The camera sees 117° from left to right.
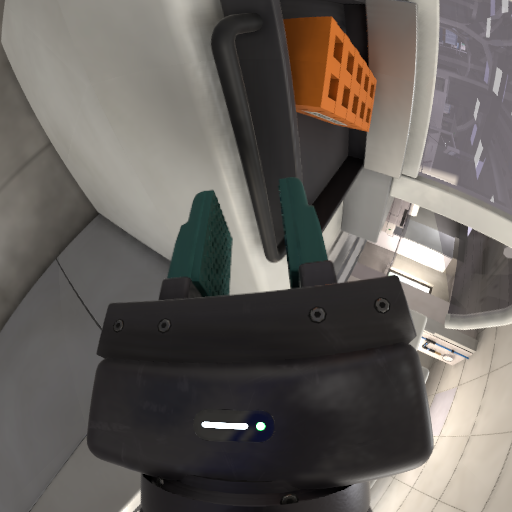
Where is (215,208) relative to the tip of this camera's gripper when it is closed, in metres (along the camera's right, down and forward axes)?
(-0.018, 0.000, -0.013)

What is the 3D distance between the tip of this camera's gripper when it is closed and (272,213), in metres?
0.10

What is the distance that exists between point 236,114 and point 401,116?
0.25 metres

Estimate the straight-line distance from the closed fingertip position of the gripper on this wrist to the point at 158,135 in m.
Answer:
0.13

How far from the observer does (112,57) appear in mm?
133

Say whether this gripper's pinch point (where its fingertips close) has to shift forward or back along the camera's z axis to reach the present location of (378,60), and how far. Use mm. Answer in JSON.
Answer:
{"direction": "forward", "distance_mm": 79}

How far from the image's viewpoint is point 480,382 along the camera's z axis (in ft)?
4.78

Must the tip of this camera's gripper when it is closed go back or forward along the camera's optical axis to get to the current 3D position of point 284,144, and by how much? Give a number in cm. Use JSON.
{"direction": "forward", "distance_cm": 3.1}

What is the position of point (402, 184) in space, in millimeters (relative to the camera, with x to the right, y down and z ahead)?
(238, -116, 350)

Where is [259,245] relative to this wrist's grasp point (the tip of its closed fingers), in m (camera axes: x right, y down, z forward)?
(0.005, 0.012, 0.123)

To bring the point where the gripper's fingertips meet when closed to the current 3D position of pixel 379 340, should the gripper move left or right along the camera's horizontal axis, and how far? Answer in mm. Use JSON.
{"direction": "right", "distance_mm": 32}

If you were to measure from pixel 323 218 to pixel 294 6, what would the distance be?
0.23 meters

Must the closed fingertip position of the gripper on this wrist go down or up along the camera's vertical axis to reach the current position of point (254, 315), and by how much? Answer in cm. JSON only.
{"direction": "down", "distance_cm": 3.9}

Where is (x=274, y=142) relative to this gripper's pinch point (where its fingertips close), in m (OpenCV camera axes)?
(0.015, -0.057, 0.035)

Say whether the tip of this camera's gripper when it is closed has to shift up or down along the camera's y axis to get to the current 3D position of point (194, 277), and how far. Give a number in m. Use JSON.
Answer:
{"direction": "down", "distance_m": 0.030}

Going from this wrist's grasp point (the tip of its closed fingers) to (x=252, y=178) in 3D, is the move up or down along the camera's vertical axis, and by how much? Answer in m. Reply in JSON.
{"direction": "up", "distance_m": 0.026}

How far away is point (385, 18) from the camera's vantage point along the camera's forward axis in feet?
0.53

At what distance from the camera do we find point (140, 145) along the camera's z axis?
215mm

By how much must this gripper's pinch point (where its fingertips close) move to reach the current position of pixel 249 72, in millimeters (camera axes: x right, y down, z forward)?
(-3, -92, -1)

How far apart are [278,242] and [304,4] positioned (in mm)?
238
